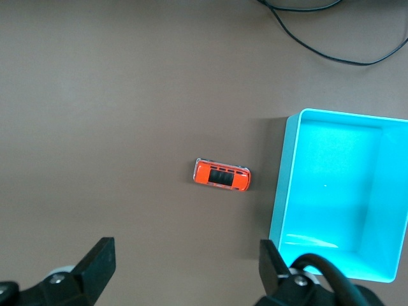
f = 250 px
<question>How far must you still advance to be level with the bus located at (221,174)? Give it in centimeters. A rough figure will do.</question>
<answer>around 35 centimeters</answer>
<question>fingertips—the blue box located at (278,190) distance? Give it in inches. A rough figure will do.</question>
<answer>around 16 inches</answer>
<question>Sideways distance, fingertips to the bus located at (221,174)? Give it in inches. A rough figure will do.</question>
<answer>right by 2 inches</answer>
